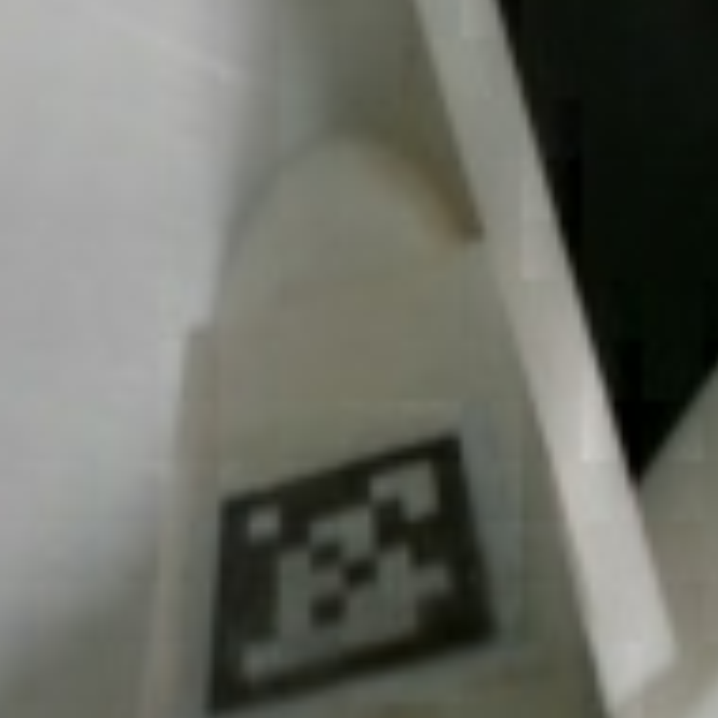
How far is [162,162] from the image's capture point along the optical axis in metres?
0.143

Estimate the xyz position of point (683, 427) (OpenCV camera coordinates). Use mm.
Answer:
(41, 5, 153)

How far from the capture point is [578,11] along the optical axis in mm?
143

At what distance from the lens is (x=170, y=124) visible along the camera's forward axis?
142mm

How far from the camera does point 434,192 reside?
145mm

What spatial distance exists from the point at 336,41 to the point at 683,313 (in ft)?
0.156

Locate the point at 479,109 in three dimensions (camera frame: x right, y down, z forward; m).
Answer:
(0.014, -0.016, 0.137)

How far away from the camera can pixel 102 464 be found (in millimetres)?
151

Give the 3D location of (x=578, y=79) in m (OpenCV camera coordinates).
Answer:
(0.026, -0.018, 0.145)

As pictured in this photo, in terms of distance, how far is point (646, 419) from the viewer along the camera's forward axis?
154 mm

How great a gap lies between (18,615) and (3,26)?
4.4 cm

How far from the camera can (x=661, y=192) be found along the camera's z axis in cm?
14.8

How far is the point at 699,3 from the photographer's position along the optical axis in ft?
0.471

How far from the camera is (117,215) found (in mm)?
144

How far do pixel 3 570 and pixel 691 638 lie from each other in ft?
0.281
